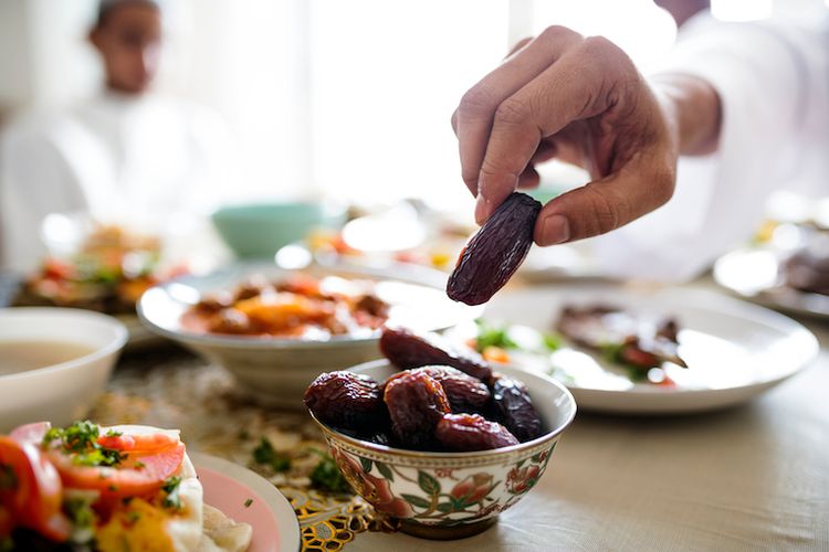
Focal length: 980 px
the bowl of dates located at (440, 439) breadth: 11 centimeters
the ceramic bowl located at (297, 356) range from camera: 58 centimeters
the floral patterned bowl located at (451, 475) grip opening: 10 centimeters
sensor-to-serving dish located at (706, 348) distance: 74 centimeters
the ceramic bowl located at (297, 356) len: 21 centimeters
